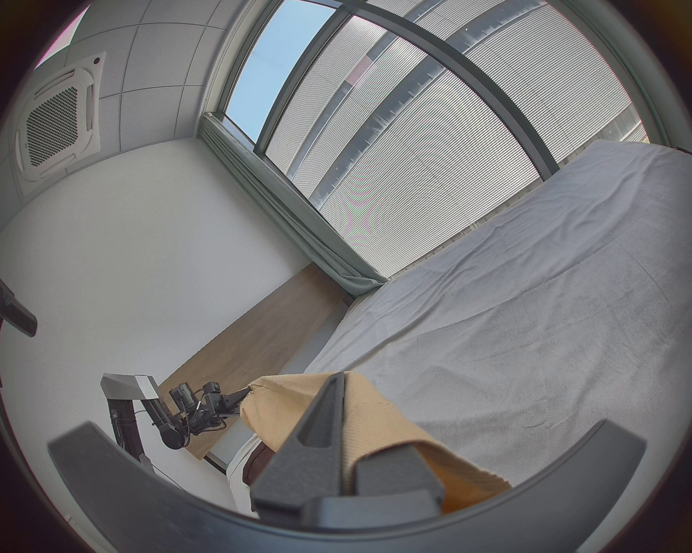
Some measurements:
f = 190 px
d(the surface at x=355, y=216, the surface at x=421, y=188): 489 mm
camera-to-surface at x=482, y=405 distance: 223 mm
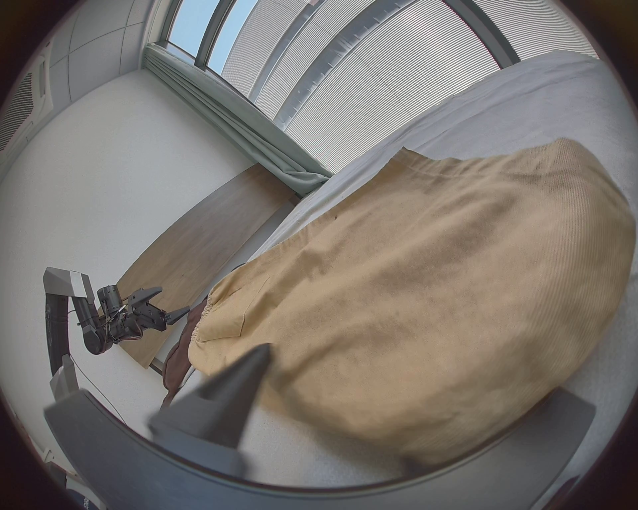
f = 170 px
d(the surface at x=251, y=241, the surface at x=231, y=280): 758 mm
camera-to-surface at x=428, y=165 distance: 148 mm
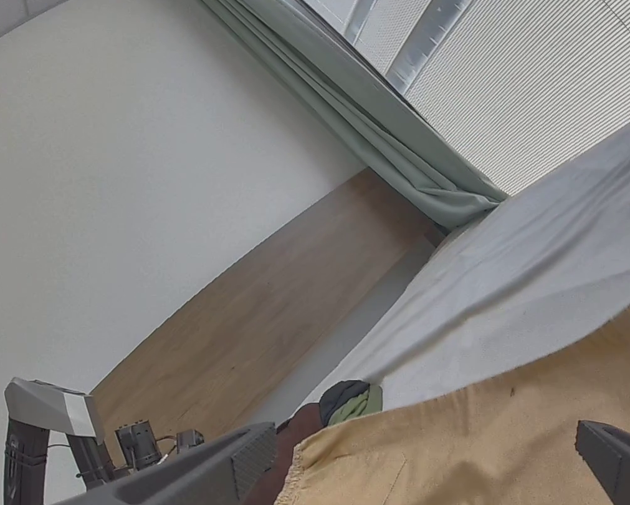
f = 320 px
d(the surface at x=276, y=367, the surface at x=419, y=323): 536 mm
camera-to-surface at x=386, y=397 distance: 506 mm
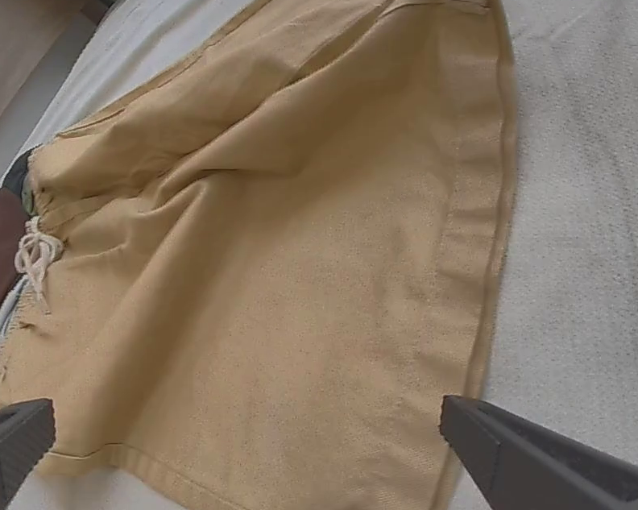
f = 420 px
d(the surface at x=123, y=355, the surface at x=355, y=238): 132 mm
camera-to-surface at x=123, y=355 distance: 201 mm
